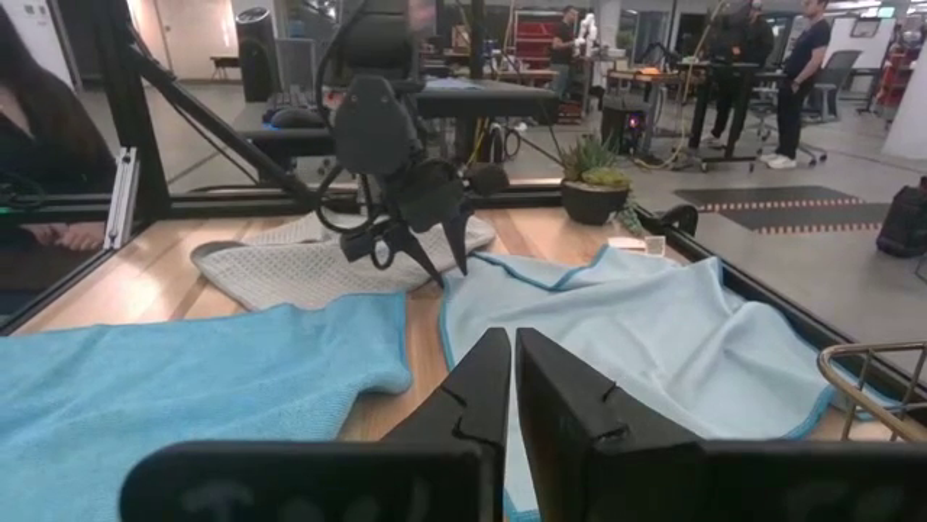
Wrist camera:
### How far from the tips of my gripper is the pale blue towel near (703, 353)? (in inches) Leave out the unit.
14.3

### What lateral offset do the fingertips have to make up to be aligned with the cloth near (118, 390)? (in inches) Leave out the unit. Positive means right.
-10.8

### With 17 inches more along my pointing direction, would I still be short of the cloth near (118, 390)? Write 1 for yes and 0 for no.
0

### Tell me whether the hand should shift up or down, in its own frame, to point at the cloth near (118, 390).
down

